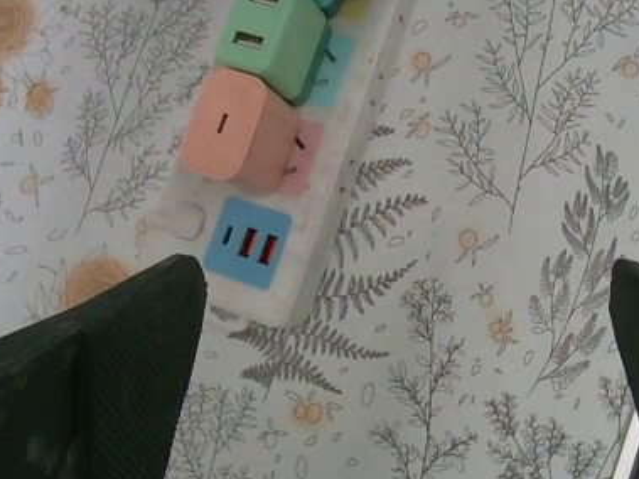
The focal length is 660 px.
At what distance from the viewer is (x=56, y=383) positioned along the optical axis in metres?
0.095

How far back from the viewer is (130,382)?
0.386 feet

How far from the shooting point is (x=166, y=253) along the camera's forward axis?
0.308m

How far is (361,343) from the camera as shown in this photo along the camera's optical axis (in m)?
0.308

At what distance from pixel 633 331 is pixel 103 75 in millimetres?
316

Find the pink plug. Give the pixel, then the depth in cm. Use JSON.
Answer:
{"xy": [233, 125], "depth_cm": 25.8}

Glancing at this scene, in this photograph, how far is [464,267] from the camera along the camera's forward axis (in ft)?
0.973

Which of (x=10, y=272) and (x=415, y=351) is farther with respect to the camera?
(x=10, y=272)

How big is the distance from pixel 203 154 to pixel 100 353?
163 mm

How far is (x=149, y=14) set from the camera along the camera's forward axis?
360 millimetres

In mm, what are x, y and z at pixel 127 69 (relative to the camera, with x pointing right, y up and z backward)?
(-102, 91, -361)

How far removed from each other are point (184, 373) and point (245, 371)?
18.3 centimetres

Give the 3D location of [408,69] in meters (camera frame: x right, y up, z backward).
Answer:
(0.043, 0.082, -0.313)

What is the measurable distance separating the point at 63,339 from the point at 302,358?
0.724ft

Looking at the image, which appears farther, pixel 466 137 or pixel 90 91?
pixel 90 91

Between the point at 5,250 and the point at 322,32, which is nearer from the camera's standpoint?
the point at 322,32

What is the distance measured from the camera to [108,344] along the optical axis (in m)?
0.109

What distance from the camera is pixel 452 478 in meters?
0.290
